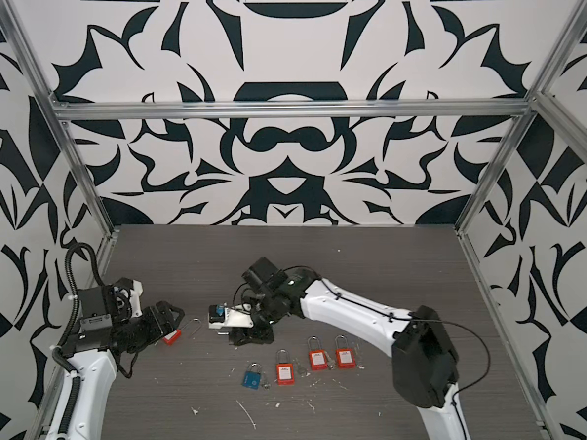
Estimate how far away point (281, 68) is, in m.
0.900
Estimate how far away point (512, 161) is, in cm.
104.9
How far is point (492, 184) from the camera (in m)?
1.126
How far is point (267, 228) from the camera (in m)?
1.270
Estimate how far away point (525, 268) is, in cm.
99.5
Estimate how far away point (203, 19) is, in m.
0.818
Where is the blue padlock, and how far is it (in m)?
(252, 379), 0.898 m
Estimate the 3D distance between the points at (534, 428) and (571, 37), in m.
0.875
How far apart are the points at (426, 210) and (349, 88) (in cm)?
51.9
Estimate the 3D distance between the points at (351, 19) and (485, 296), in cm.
84.2
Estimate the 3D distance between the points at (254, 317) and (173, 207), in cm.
60.9
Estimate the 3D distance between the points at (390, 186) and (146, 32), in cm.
80.1
